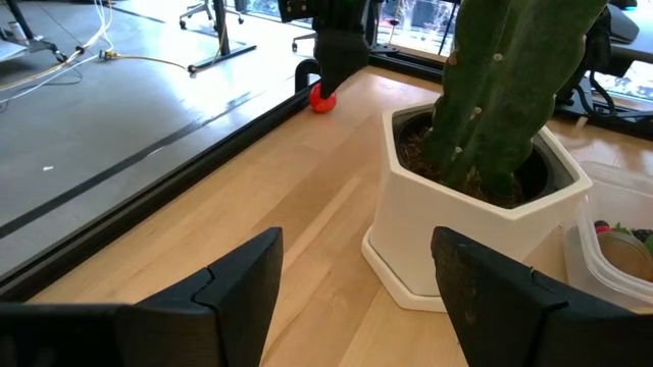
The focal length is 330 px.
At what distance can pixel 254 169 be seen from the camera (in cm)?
40.4

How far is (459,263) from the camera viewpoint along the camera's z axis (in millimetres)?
87

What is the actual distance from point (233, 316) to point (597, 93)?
2.533 ft

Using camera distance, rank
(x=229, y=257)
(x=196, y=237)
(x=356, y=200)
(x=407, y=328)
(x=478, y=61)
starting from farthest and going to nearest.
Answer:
(x=356, y=200)
(x=196, y=237)
(x=407, y=328)
(x=478, y=61)
(x=229, y=257)

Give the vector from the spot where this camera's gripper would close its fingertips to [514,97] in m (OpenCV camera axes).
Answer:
(0.093, -0.069, 0.074)

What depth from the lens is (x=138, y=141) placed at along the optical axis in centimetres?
164.8

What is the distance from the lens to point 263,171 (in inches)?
15.84

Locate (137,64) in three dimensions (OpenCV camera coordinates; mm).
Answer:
(-1341, -851, 2282)

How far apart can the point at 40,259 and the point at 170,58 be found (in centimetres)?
249.9

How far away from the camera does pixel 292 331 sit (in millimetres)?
257

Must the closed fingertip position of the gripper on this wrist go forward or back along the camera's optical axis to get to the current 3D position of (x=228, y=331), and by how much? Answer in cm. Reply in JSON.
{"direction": "back", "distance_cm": 4.7}

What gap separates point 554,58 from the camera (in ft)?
0.550

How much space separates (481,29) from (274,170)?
0.905 feet

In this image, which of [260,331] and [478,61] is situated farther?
[478,61]

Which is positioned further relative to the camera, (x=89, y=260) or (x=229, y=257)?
(x=89, y=260)

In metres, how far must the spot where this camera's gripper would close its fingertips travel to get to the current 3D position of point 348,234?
0.231

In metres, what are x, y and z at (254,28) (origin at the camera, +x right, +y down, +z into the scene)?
(-0.691, -1.463, 3.026)

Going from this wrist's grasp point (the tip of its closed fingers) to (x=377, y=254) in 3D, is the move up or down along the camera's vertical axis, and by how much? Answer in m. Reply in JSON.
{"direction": "down", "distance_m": 0.041}

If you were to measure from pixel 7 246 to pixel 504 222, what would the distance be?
1574 mm

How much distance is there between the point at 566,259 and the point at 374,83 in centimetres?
42.6

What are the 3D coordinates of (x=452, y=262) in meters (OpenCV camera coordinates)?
(0.034, 0.021, 0.091)

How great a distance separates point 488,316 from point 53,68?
287.5 cm

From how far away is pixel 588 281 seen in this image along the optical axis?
10.94 inches

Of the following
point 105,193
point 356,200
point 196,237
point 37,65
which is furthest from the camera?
point 37,65

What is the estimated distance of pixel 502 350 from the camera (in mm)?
70

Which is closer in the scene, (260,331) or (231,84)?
(260,331)

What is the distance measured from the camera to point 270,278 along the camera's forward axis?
0.090m
